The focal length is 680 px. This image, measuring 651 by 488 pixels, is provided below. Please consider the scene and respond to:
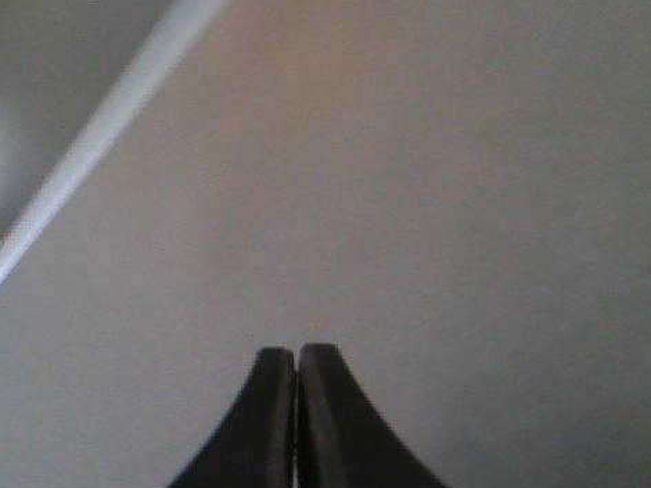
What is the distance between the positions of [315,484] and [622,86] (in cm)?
22.2

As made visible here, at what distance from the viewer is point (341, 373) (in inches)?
4.14

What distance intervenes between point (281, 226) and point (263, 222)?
0.017 m

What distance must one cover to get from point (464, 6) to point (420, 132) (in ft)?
0.216

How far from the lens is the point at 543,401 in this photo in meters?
0.241

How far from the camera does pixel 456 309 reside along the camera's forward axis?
272mm

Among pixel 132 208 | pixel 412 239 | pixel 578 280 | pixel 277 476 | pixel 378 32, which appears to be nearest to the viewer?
pixel 277 476

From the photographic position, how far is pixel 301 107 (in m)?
0.390

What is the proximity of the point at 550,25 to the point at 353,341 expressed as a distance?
158mm

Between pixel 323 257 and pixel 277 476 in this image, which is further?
pixel 323 257

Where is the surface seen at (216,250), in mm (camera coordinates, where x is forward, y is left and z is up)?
(400, 65, -4)

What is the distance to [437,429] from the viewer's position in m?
0.262

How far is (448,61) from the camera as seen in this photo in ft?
1.051

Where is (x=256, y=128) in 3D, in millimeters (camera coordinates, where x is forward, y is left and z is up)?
(415, 42, 71)

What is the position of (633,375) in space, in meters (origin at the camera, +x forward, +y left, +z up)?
(0.226, -0.099, -0.042)

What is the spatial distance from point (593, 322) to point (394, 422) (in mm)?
85

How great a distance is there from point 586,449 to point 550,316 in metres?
0.046

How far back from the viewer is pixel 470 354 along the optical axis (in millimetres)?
262

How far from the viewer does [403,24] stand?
351 millimetres

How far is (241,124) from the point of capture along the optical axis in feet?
1.413

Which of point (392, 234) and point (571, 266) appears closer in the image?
point (571, 266)

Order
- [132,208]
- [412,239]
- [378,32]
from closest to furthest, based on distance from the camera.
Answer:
[412,239] < [378,32] < [132,208]

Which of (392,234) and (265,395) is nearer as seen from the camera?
(265,395)
